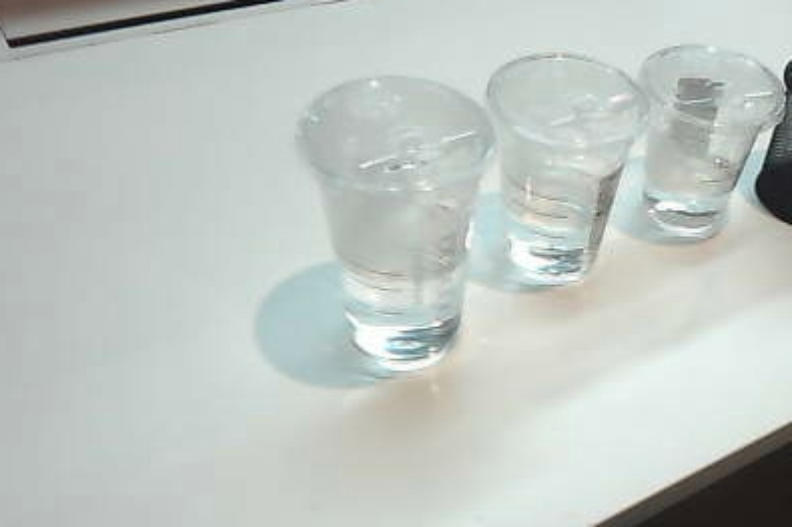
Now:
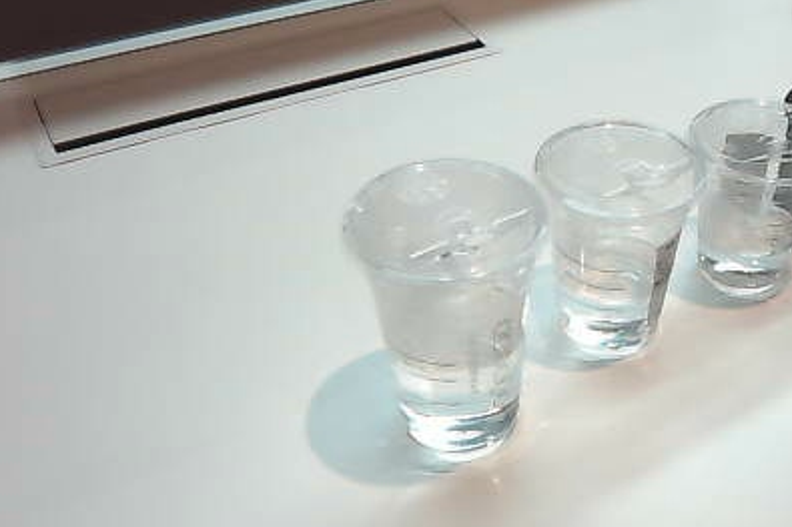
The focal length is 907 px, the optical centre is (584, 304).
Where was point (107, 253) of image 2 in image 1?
[59, 151]
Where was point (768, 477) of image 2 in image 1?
[690, 401]
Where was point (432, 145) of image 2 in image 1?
[389, 68]
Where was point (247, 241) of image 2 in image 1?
[201, 149]
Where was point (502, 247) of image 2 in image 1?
[449, 164]
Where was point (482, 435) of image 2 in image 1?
[424, 347]
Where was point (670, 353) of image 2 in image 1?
[609, 283]
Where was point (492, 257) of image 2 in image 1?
[439, 173]
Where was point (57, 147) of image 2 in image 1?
[10, 42]
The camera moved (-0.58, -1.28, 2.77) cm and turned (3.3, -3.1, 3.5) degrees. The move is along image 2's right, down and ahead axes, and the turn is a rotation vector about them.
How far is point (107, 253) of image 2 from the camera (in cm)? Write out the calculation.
In image 1: (59, 151)
Lens distortion: small
With the camera's turn undone = (59, 151) rotated by (-3.3, 3.1, -3.5) degrees = (119, 237)
Shift in y = 237 - 253 = -16 px
Pixels from centre = 237 - 304 = -67 px
Depth = (focal length * move down - pixels from centre * move ahead) / shift = (907 * (-1.28) - (-67) * 2.77) / (-16) = (-1160.96 - (-185.59)) / (-16) = -975.37 / (-16) = 61.0 cm
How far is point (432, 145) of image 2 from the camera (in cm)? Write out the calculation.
In image 1: (389, 68)
Lens distortion: small
With the camera's turn undone = (389, 68) rotated by (-3.3, 3.1, -3.5) degrees = (430, 136)
Shift in y = 136 - 145 = -9 px, too small to triangulate
Depth: about 73.7 cm
